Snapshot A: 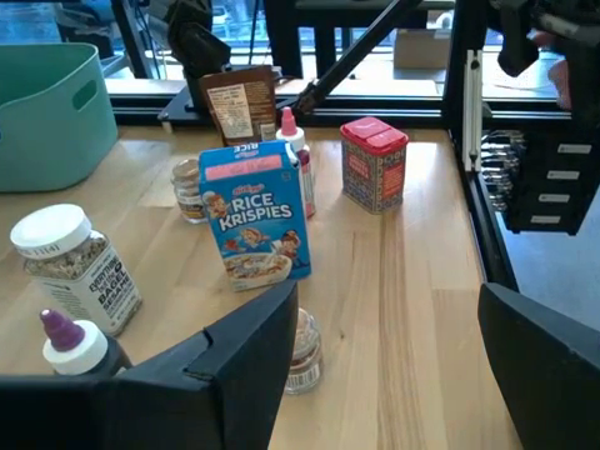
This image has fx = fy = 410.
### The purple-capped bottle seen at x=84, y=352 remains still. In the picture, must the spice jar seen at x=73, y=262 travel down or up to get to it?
Down.

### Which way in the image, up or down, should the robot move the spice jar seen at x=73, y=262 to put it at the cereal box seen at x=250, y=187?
Up.

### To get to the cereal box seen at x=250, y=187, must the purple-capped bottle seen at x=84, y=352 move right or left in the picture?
Right.

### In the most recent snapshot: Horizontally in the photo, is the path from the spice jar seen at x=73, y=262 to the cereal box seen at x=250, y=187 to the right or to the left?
Right.

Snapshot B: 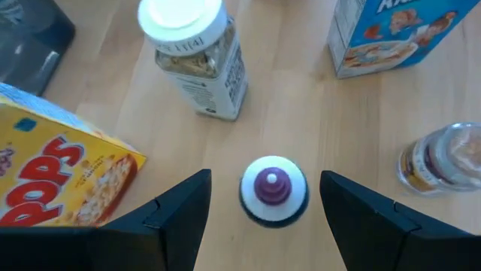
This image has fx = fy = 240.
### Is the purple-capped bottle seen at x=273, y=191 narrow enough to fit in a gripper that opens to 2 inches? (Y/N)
Y.

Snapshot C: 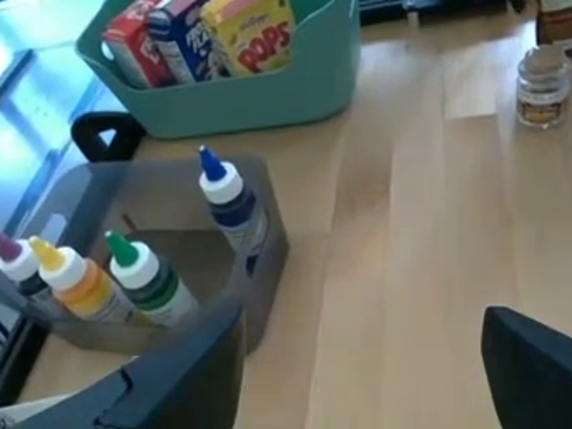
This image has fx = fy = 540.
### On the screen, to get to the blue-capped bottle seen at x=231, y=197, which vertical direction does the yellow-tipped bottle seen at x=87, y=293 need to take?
Up.

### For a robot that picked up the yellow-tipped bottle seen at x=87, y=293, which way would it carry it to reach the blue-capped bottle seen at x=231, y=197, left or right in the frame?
Right.

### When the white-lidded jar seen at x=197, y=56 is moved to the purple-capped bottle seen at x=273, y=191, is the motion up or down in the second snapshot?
Down.

